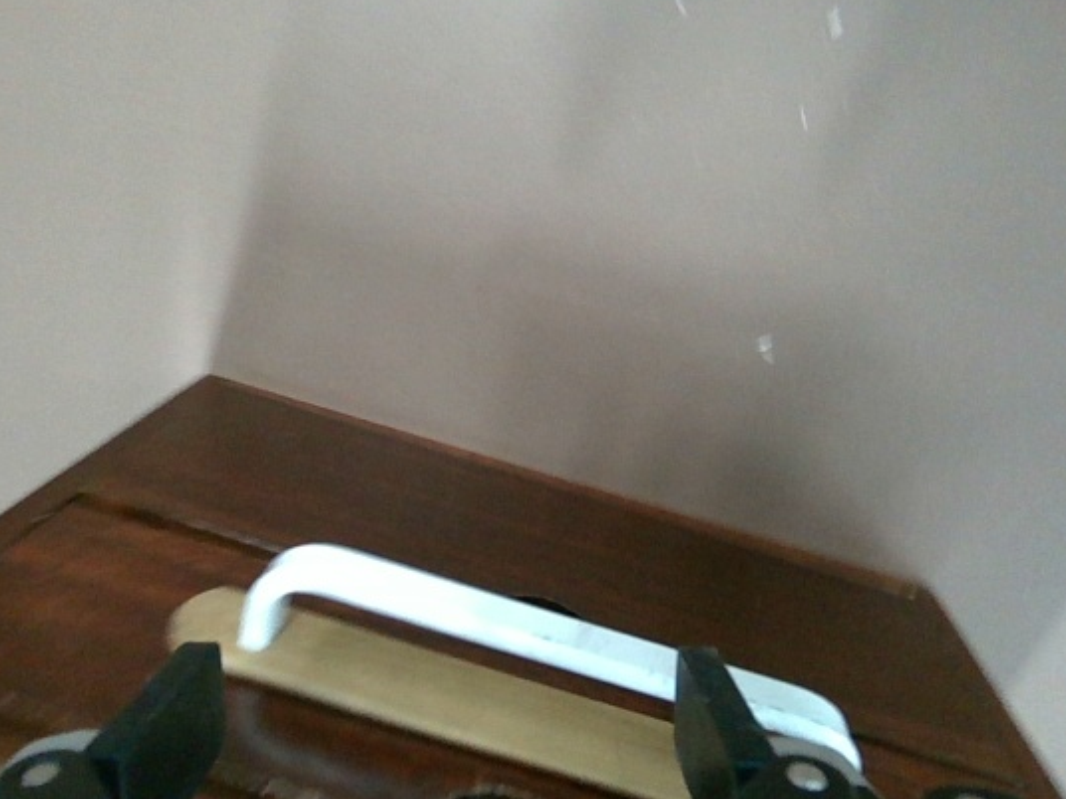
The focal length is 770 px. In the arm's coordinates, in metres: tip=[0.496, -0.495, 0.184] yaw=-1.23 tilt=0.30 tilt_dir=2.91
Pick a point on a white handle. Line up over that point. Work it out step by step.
White handle: pixel (532, 637)
Going straight down, the gripper lands at: (543, 393)
Offset right in the image ≈ 0.014 m
Offset up in the image ≈ -0.011 m
Image right, in the arm's axes = (cos(yaw), sin(yaw)) = (cos(-1.23), sin(-1.23)) = (0.334, -0.942)
Image up, in the arm's axes = (-sin(yaw), cos(yaw)) = (0.942, 0.334)
Move = offset right · image right + offset up · image up = 0.014 · (0.334, -0.942) + (-0.011) · (0.942, 0.334) = (-0.006, -0.017) m
Target = tip + move = (0.496, -0.495) + (-0.006, -0.017) = (0.490, -0.512) m
Distance to move = √((-0.006)² + (-0.017)²) = 0.018 m
Lined up before moving (within 0.02 m)? 0.018 < 0.02, so yes
